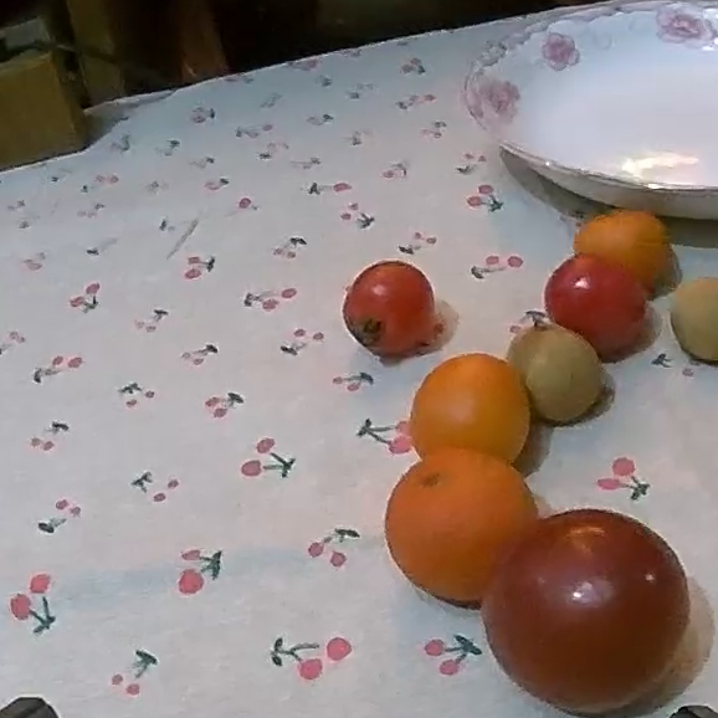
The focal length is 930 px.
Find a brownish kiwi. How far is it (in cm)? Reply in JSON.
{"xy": [557, 375], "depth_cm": 24.3}
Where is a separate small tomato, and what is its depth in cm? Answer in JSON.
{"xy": [389, 308], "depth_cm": 27.3}
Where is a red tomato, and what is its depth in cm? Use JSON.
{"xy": [594, 304], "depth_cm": 25.3}
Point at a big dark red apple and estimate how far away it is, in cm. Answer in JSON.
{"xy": [586, 610], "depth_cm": 16.9}
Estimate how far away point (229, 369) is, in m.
0.295
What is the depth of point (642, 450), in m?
0.241
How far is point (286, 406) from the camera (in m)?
0.278
